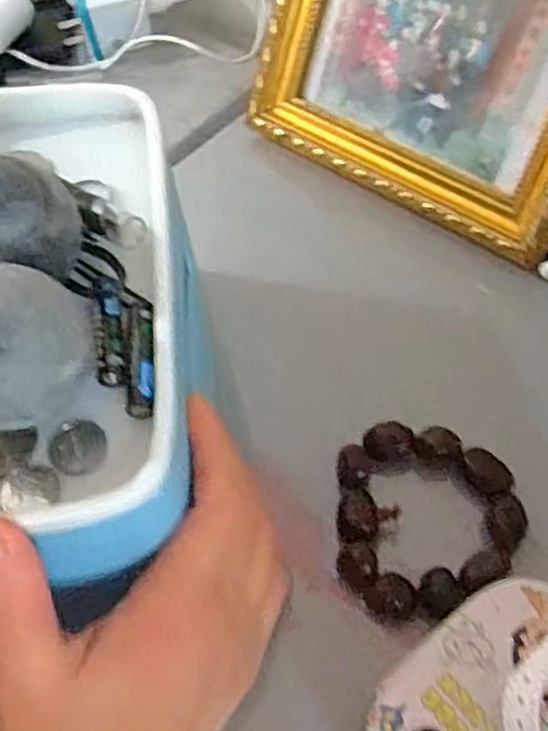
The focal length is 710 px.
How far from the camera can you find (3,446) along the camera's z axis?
0.234 metres

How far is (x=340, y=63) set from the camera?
16.33 inches

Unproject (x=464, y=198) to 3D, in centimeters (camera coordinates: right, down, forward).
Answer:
(10.5, -9.2, 38.7)

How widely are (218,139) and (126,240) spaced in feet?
0.728

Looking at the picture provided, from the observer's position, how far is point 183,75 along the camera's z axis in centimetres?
51.5

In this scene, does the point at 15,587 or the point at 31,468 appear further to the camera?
the point at 31,468

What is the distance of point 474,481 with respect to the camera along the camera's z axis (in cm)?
30.8

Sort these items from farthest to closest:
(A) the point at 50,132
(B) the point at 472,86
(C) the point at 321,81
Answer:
(C) the point at 321,81
(B) the point at 472,86
(A) the point at 50,132

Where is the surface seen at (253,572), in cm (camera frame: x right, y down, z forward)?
(-0.7, 7.7, 26.1)

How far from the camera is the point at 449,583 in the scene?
0.281m

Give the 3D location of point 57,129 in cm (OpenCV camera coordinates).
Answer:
(-9.5, -10.4, 31.9)

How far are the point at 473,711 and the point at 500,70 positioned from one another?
30.3 cm

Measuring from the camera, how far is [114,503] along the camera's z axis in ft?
0.679

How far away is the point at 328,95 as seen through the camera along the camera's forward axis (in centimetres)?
42.2

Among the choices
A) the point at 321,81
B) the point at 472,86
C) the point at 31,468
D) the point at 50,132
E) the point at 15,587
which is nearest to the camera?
the point at 15,587

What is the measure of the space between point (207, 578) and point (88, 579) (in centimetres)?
4.3

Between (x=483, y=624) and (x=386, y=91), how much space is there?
29.0 centimetres

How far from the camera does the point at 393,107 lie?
40.2cm

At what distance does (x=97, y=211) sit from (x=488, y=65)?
0.225 meters

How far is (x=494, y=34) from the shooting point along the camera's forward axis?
1.186 ft

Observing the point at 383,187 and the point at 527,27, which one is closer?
the point at 527,27

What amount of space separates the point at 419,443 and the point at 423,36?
223 mm

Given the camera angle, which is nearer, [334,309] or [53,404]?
[53,404]
